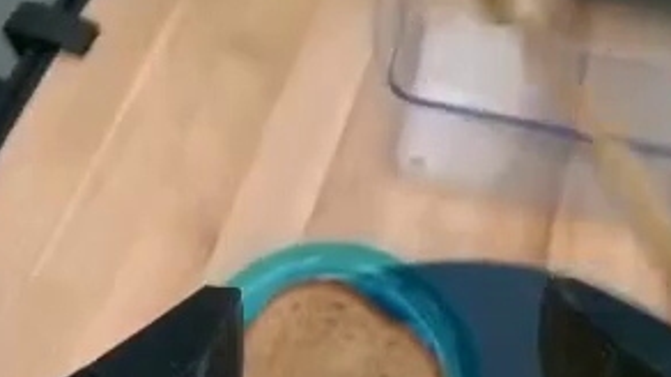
measured depth of pixel <58, 175> (inches) = 17.6
measured depth of pixel <260, 373> (inches) = 15.1
measured depth of pixel <28, 178> (inches) = 17.5
measured depth of pixel <508, 235> (inches) = 17.3
measured depth of pixel <175, 35> (inches) = 19.5
